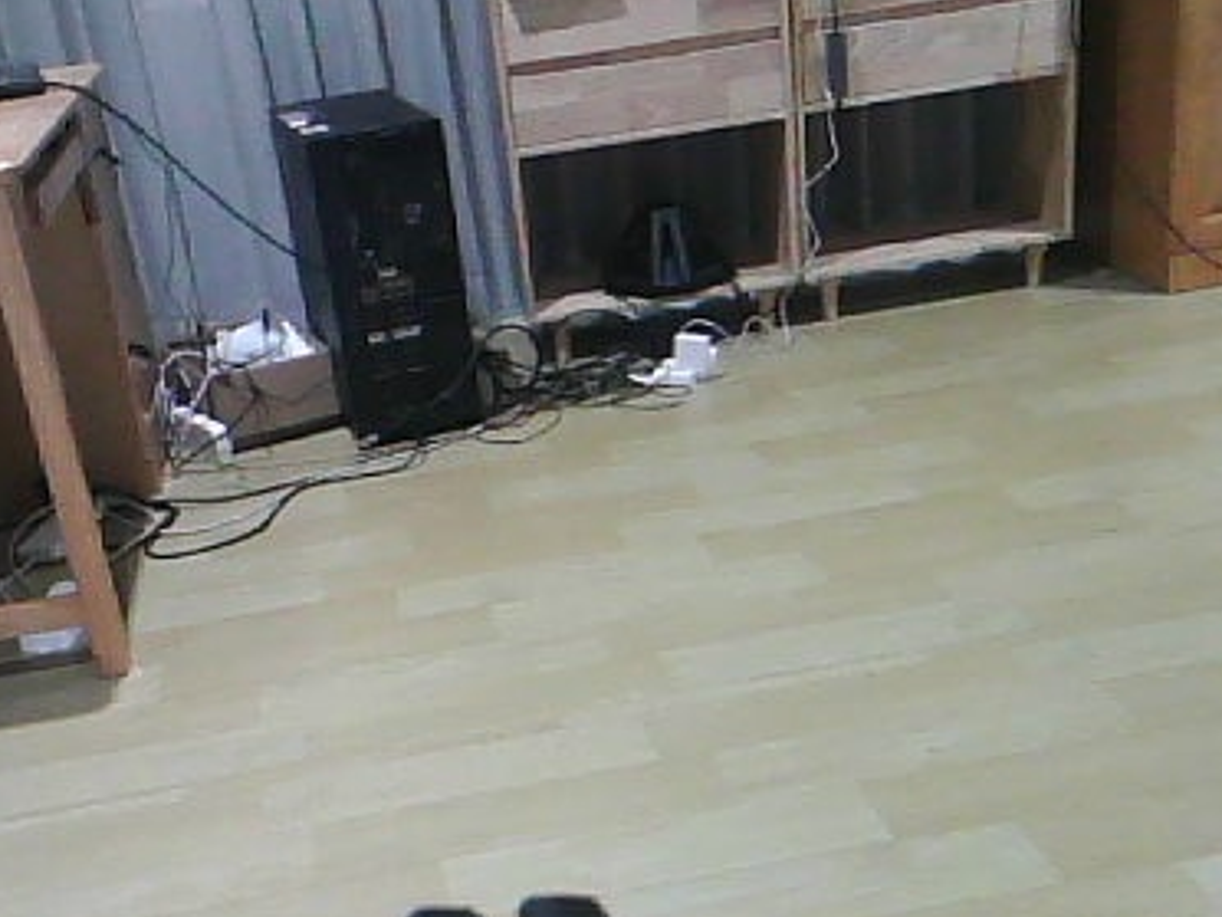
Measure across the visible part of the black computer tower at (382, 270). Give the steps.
Actual size: about 66.0 cm
Endpoints: (351, 97), (414, 439)
Size in pixels = sqrt((414 - 351)^2 + (439 - 97)^2) = 348 px
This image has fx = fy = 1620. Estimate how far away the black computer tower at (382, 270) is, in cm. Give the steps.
Distance = focal length * actual size / size in pixels = 1620 * 66.0 / 348 = 307.2 cm
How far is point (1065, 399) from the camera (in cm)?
286.7
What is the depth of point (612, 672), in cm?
215.0
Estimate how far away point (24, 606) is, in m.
2.294
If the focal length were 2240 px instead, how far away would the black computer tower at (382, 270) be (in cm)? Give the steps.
Distance = focal length * actual size / size in pixels = 2240 * 66.0 / 348 = 424.8 cm
